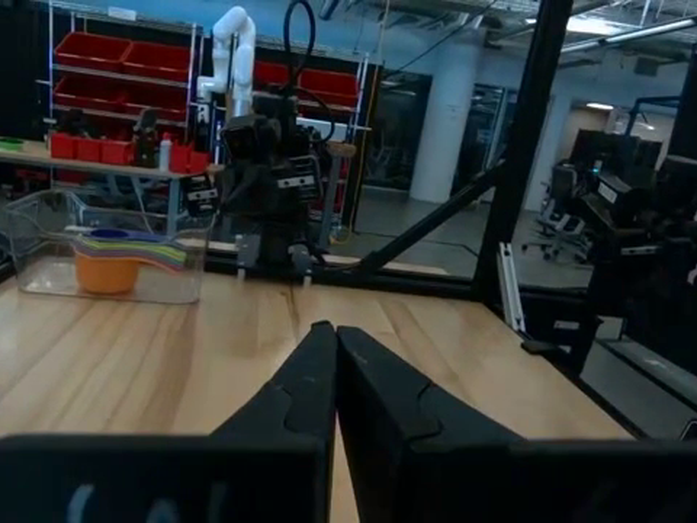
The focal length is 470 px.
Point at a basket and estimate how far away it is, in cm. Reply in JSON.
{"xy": [95, 252], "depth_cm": 60.1}
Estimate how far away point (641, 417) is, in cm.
63.6
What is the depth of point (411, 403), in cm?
6.8
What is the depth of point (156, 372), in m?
0.461
